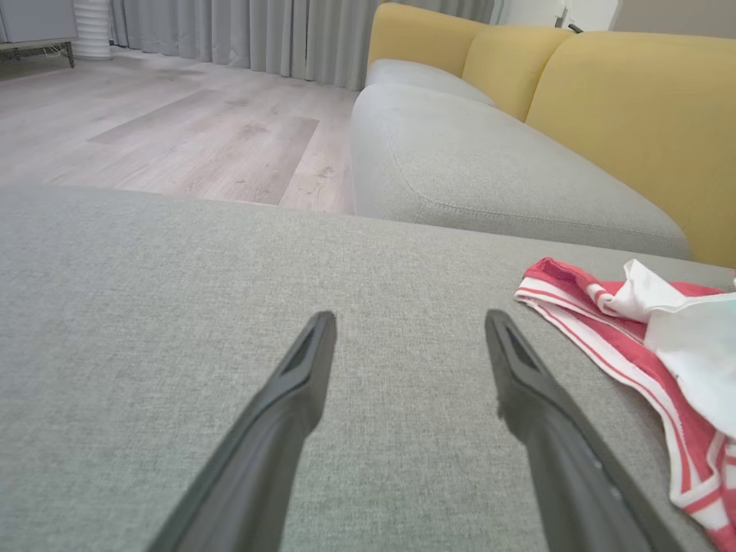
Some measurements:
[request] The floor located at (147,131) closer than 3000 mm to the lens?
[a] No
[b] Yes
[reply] [b] Yes
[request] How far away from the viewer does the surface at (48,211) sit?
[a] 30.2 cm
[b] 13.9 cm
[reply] [a] 30.2 cm
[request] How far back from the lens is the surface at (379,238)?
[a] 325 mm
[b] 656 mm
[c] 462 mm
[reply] [a] 325 mm
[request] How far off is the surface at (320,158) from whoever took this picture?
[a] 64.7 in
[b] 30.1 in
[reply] [a] 64.7 in
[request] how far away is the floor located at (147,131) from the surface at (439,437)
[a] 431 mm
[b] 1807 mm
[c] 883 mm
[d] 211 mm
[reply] [b] 1807 mm
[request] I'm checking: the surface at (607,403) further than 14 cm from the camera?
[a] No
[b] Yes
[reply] [b] Yes
